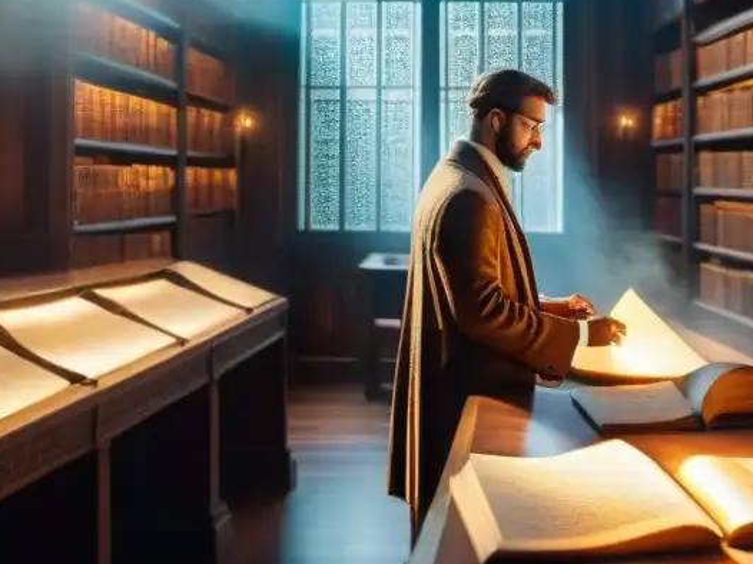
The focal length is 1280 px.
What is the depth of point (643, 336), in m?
2.908
